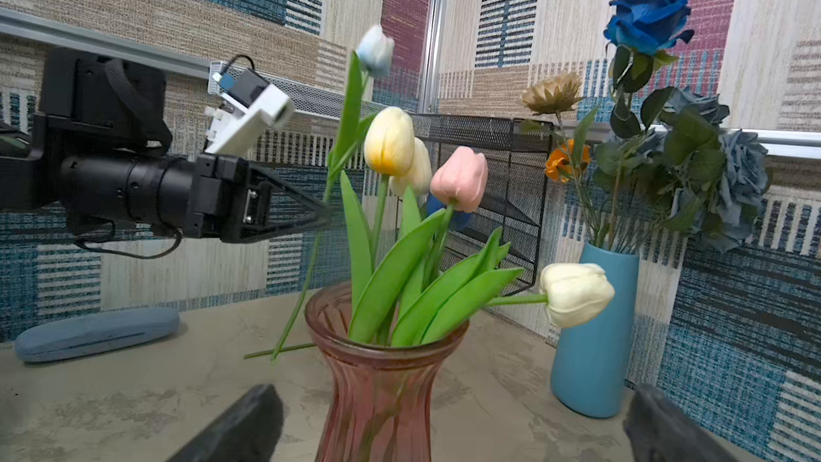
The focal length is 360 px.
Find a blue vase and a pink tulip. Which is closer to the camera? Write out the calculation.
Blue vase: pixel (592, 356), depth ~ 48.3 cm
Pink tulip: pixel (460, 178), depth ~ 23.7 cm
Comparison: 23.7 < 48.3
Closer to the camera: pink tulip
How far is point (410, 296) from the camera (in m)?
0.22
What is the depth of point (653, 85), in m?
0.58
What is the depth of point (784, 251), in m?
0.48
